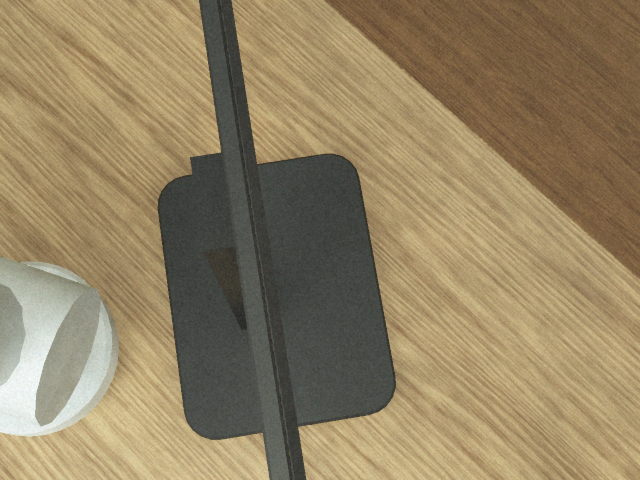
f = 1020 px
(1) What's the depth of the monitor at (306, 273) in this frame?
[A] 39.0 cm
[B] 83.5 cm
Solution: [B] 83.5 cm
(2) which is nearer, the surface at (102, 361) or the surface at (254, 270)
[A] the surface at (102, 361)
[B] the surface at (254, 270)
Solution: [B] the surface at (254, 270)
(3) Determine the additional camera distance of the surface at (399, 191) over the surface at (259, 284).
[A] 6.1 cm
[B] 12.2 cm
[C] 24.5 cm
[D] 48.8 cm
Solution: [D] 48.8 cm
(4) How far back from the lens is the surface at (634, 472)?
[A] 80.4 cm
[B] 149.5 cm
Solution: [A] 80.4 cm
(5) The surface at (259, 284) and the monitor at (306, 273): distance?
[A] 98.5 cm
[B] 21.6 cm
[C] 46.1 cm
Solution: [C] 46.1 cm
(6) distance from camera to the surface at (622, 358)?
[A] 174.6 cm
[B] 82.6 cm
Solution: [B] 82.6 cm
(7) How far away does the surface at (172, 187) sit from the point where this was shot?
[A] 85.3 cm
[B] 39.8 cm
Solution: [A] 85.3 cm
